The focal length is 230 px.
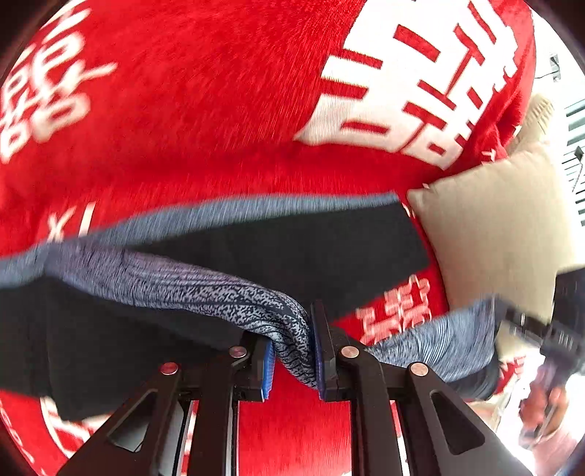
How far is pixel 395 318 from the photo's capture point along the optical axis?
26.9cm

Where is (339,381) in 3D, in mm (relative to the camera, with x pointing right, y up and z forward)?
(15, -44, 65)

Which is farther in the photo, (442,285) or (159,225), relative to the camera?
(442,285)

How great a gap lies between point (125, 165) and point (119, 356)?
22.7 cm

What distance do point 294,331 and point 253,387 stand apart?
3.4 cm

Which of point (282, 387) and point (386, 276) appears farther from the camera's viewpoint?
point (386, 276)

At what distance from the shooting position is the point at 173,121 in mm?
197

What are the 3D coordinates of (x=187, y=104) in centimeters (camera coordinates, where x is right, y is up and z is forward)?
(-11.4, 15.5, 18.6)

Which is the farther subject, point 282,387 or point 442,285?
point 442,285

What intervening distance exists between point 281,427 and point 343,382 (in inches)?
7.26

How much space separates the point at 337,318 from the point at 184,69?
12.54 inches

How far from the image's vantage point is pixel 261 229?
26.8 centimetres

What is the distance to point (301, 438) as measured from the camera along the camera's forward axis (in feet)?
0.594

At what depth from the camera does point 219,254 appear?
24.5 centimetres

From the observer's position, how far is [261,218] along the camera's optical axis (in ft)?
0.899

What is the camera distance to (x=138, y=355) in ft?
0.580

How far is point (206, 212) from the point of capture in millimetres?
256

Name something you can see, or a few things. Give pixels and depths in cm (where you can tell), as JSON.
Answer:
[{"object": "pants", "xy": [256, 271], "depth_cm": 24.8}, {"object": "red fleece blanket", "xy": [219, 110], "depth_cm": 20.7}, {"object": "beige cushion", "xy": [490, 227]}]
